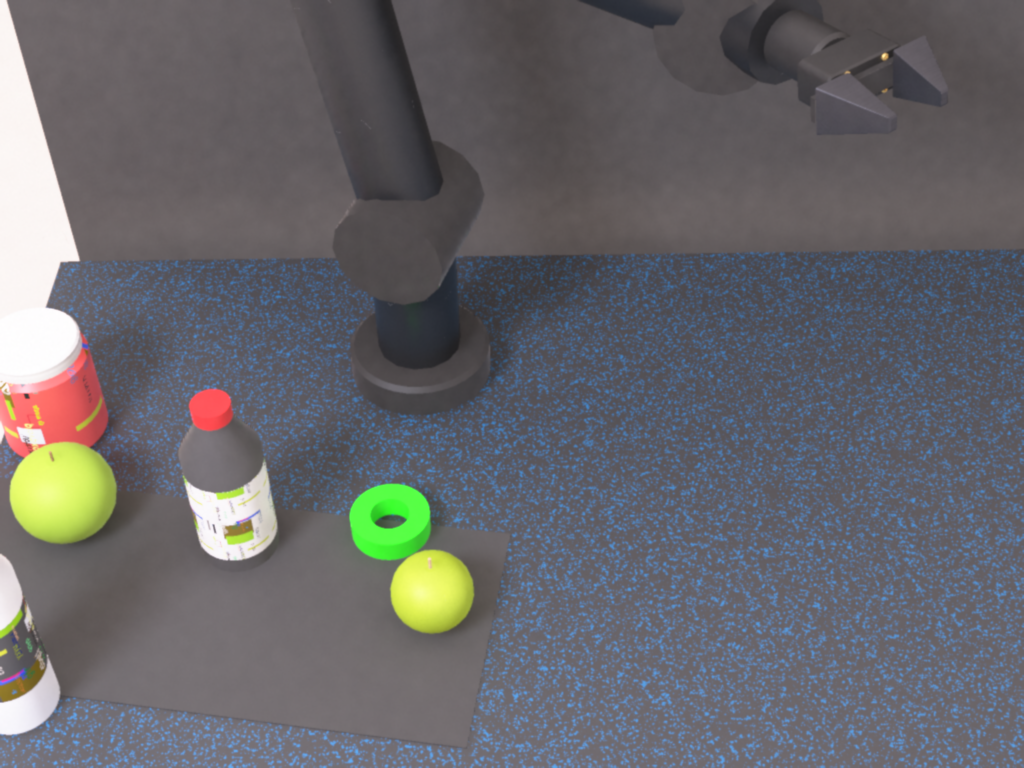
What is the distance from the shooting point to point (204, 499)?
3.783 ft

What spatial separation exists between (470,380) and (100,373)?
34.2 cm

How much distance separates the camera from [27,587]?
120.4 cm

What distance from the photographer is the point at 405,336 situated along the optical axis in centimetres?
130.0

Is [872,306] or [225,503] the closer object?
[225,503]

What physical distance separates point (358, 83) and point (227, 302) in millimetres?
380

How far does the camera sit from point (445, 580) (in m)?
1.132

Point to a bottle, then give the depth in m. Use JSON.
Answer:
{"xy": [228, 485], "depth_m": 1.141}

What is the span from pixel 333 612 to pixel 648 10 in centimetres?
51.9

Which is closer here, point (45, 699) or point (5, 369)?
point (45, 699)

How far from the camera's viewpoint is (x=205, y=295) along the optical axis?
4.770 feet

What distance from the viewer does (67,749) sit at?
43.29 inches

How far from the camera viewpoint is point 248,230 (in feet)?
5.137

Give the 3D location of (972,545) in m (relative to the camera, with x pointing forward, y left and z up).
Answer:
(1.220, -0.370, -0.130)

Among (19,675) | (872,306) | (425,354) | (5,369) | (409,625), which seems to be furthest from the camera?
(872,306)

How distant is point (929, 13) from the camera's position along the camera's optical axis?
1388 mm

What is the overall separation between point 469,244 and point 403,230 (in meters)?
0.387

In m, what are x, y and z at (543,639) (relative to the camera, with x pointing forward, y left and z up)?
(1.162, -0.024, -0.195)
